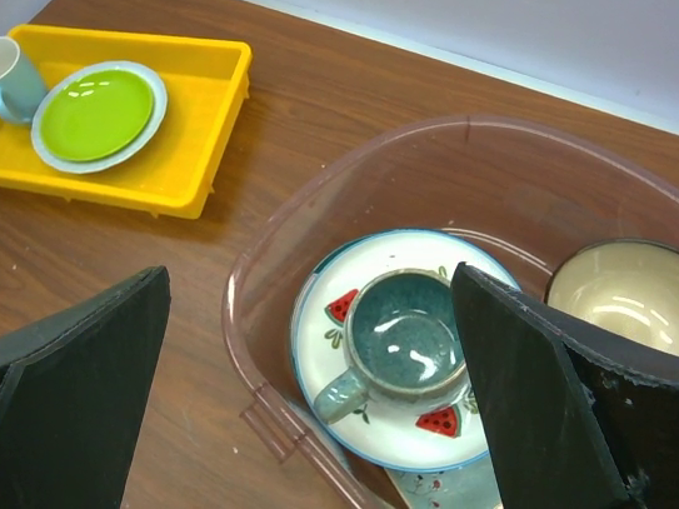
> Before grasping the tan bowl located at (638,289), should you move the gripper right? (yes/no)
Yes
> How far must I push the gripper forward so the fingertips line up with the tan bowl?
Along the gripper's pointing direction, the tan bowl lies ahead of the fingertips by 12.4 cm.
